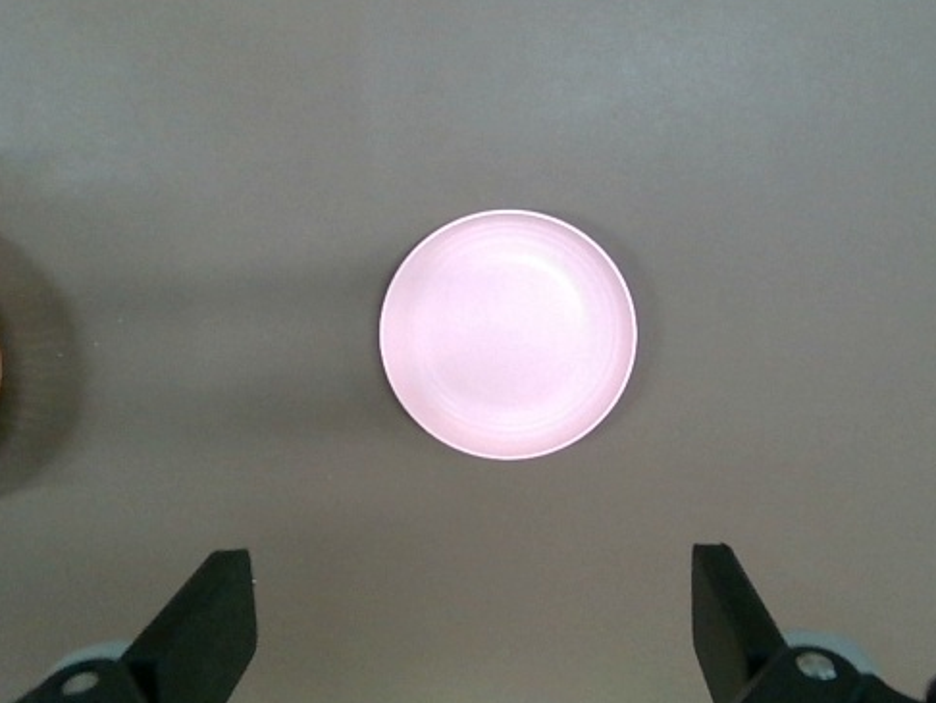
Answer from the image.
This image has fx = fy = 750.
If we only count the gripper's forward direction, how far is the pink plate at 509,332 from the fingertips (inches)? -> About 16.7 inches.
